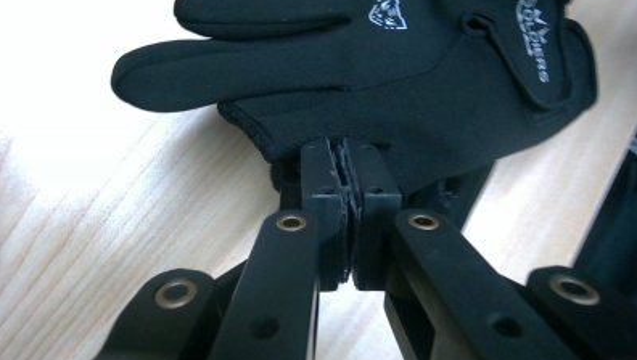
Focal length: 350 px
pixel (592, 151) range from camera: 22 centimetres
pixel (214, 137) range from camera: 16 centimetres
pixel (322, 180) range from camera: 9 centimetres
pixel (420, 110) range from camera: 14 centimetres
